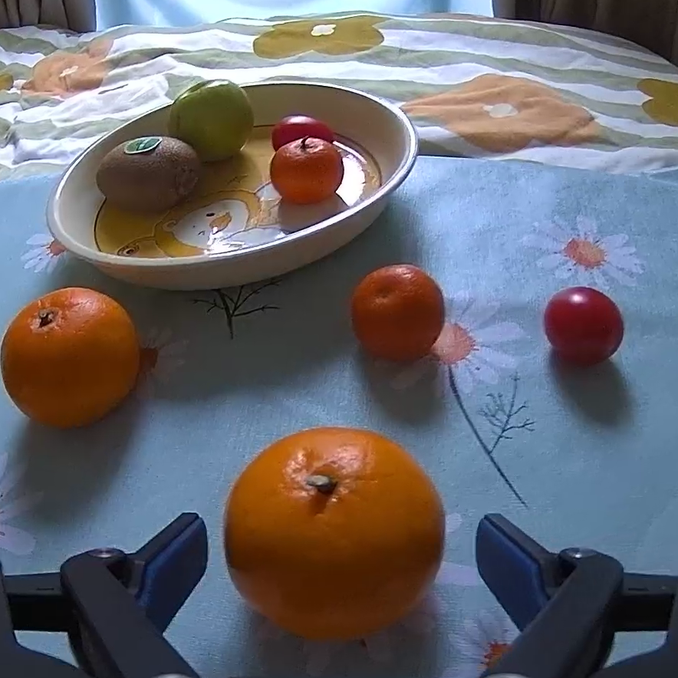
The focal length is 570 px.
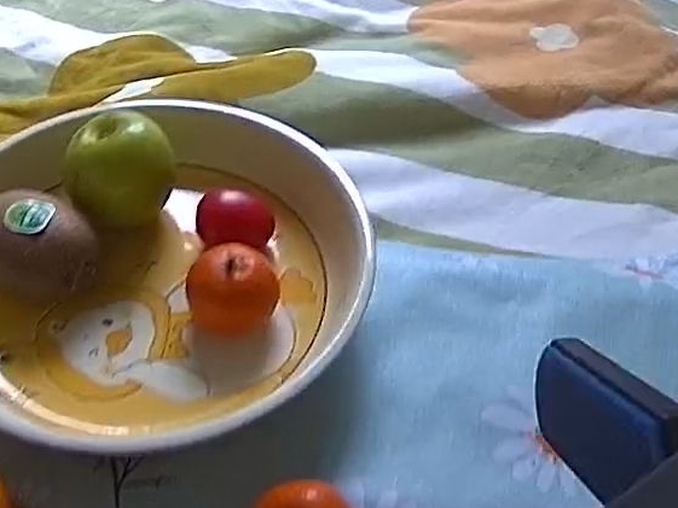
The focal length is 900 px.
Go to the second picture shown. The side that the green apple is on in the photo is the left.
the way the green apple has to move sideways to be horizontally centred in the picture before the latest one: right.
